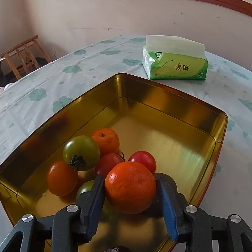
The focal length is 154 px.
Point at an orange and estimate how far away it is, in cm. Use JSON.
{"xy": [130, 190], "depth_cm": 9.8}
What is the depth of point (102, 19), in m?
0.877
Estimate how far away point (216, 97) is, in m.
0.264
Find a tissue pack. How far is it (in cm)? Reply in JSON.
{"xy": [176, 64], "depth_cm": 27.2}
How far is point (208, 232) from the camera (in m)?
0.056
